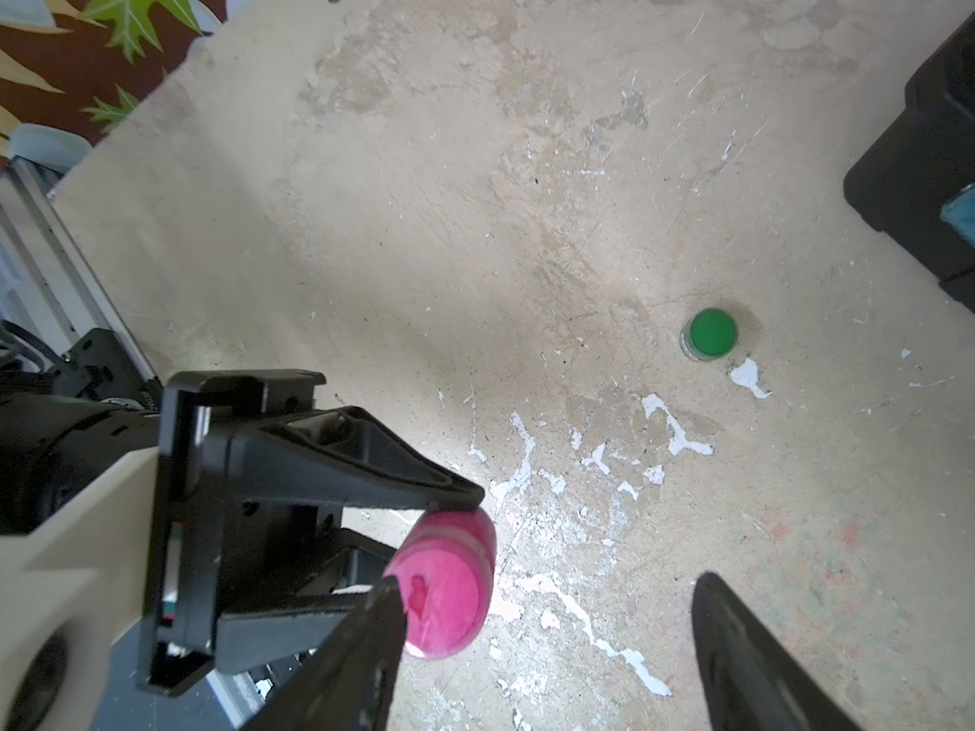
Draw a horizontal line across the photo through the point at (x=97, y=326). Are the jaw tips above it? No.
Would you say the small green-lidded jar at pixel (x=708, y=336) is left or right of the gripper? Right.
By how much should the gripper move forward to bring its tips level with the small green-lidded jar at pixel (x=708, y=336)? Around 199 mm.
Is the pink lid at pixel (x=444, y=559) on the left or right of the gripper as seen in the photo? Left.
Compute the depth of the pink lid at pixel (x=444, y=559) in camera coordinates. Around 121 mm.
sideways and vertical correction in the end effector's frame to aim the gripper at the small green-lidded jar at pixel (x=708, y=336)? 110 mm right, then 22 mm down.
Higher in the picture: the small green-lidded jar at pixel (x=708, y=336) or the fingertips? The small green-lidded jar at pixel (x=708, y=336).
